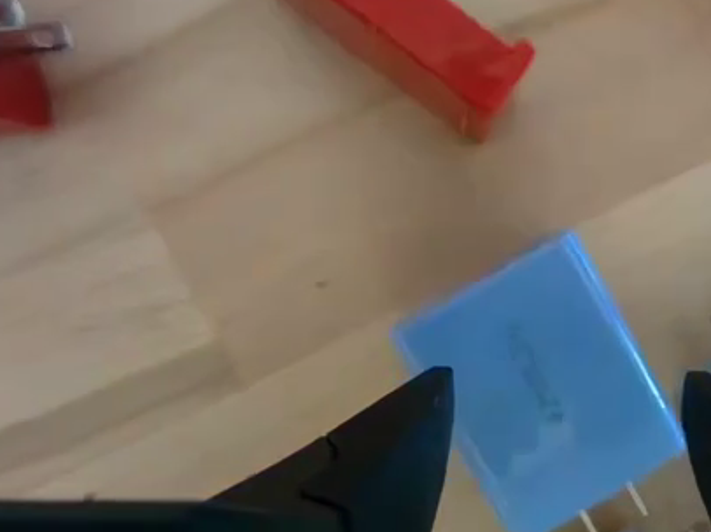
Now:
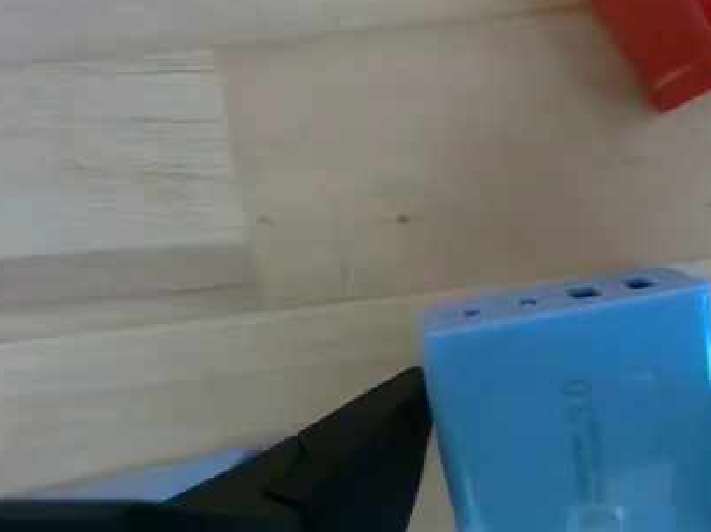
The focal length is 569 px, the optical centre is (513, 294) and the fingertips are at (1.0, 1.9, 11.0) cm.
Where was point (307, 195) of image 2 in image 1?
[249, 290]
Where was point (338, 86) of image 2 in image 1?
[245, 206]
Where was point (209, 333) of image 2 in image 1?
[211, 415]
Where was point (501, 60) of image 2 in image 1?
[356, 147]
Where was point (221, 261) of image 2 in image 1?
[202, 359]
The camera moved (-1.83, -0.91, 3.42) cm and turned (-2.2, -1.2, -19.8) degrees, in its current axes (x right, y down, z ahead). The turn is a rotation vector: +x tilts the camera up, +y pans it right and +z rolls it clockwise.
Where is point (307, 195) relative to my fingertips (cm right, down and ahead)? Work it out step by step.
Match in image 1: (249, 290)
Lens distortion: small
Corrected for the turn = (249, 290) rotated by (2.2, 1.2, 19.8) degrees = (283, 182)
Disparity in x = 283 − 307 = -24 px
Pixels from centre = 283 − 513 = -230 px
Depth = (focal length × move right − pixels from centre × move ahead) ÷ disparity = (569 × (-1.83) − (-230) × 3.42) ÷ (-24) = (-1041.27 − (-786.6)) ÷ (-24) = -254.67 ÷ (-24) = 10.6 cm
Right of the camera = (x − centre x) × depth ÷ focal length = (307 − 513) × 10.6 ÷ 569 = -3.8 cm
Down from the camera = (y − centre y) × depth ÷ focal length = (195 − 294) × 10.6 ÷ 569 = -1.8 cm
Offset = (right, down, depth) − fingertips = (-3.8, -1.8, 10.6) − (1.0, 1.9, 11.0) = (-4.8, -3.7, -0.4) cm
Between the fingers? no
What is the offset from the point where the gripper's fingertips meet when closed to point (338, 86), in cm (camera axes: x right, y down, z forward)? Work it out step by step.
Match in image 1: (245, 206)
Lens distortion: small
Corrected for the turn = (245, 206) rotated by (2.2, 1.2, 19.8) degrees = (306, 101)
Disparity in x = 306 − 338 = -32 px
Pixels from centre = 306 − 513 = -207 px
Depth = (focal length × move right − pixels from centre × move ahead) ÷ disparity = (569 × (-1.83) − (-207) × 3.42) ÷ (-32) = (-1041.27 − (-707.94)) ÷ (-32) = -333.33 ÷ (-32) = 10.4 cm
Right of the camera = (x − centre x) × depth ÷ focal length = (338 − 513) × 10.4 ÷ 569 = -3.2 cm
Down from the camera = (y − centre y) × depth ÷ focal length = (86 − 294) × 10.4 ÷ 569 = -3.8 cm
Offset = (right, down, depth) − fingertips = (-3.2, -3.8, 10.4) − (1.0, 1.9, 11.0) = (-4.2, -5.7, -0.6) cm
Between the fingers? no
